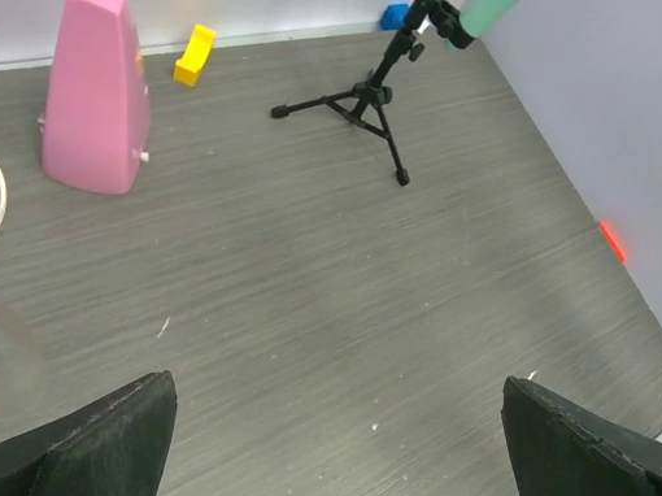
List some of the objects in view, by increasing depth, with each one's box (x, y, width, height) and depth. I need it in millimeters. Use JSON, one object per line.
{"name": "pink metronome", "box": [40, 0, 111, 195], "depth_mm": 505}
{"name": "black mini tripod", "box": [271, 0, 204, 186], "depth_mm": 637}
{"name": "yellow plastic block", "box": [174, 25, 41, 62], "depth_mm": 660}

